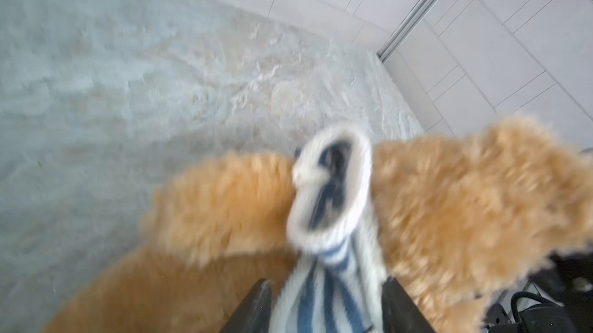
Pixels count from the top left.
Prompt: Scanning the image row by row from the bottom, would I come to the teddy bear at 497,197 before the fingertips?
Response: no

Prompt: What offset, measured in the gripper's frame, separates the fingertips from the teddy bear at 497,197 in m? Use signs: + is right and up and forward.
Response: (+0.068, +0.028, +0.017)

